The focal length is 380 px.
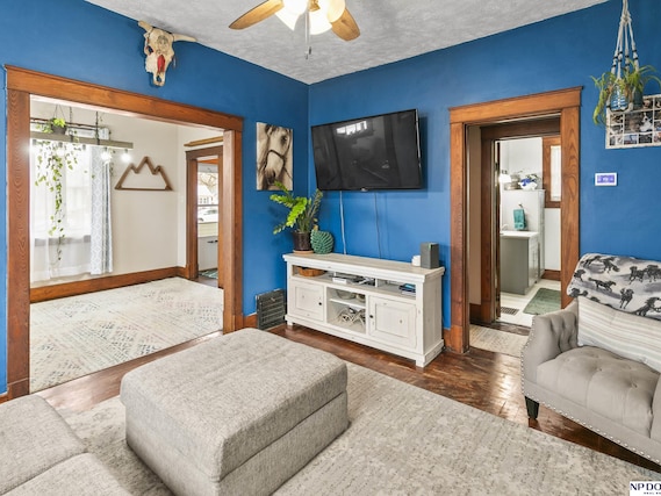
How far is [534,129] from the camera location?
3810 millimetres

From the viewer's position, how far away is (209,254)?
7.25m

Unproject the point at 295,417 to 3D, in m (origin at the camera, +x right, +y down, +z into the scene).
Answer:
(-0.17, 0.81, 1.79)

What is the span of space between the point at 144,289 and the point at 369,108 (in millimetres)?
4150

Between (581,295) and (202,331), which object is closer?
(581,295)

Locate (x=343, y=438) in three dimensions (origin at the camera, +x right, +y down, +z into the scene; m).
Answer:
(0.07, 1.08, 2.15)

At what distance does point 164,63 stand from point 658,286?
147 inches

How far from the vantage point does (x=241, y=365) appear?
2.01 m

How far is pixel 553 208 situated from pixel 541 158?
852 millimetres

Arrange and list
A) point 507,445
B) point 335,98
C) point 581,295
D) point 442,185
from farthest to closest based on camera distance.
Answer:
1. point 335,98
2. point 442,185
3. point 581,295
4. point 507,445

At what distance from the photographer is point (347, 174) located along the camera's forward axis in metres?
3.95

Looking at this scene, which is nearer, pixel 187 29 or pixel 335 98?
pixel 187 29

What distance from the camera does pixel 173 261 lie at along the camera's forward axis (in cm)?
649

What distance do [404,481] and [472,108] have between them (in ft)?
9.47

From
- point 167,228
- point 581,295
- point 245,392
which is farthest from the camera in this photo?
point 167,228

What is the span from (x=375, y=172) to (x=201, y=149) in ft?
11.3

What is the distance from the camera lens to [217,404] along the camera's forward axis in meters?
1.64

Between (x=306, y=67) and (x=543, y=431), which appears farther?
(x=306, y=67)

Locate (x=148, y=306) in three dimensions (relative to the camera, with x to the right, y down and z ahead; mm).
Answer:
(-2326, 738, 4723)

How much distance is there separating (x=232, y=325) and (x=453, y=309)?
2132 millimetres

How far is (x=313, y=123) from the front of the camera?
4.47 metres

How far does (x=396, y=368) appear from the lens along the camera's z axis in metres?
3.14

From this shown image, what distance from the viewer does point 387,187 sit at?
3.70 m
